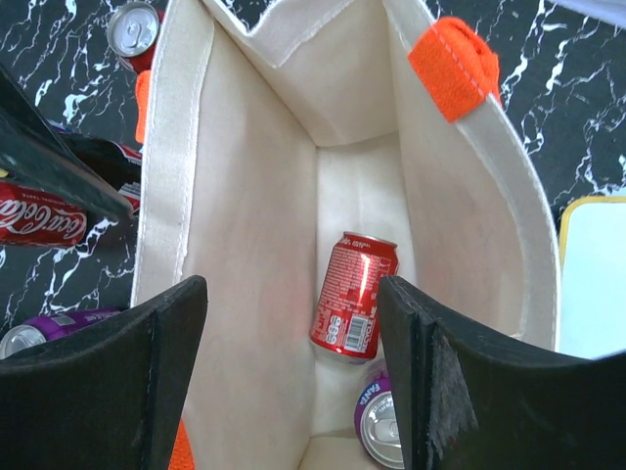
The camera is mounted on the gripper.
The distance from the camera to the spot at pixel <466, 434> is 2.9 inches.
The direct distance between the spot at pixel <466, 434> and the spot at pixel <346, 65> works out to 8.5 inches.
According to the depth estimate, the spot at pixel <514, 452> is 2.4 inches from the camera.
